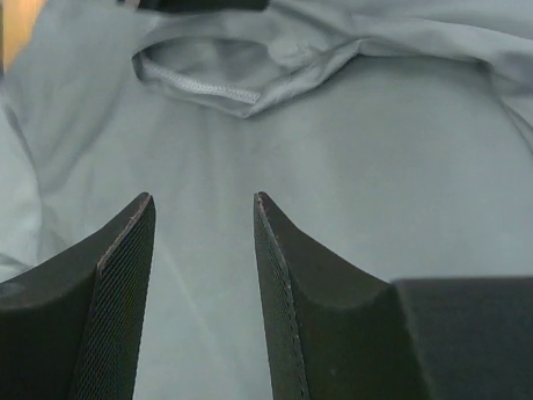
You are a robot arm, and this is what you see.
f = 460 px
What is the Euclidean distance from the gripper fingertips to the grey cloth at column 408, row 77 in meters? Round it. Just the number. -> 0.15
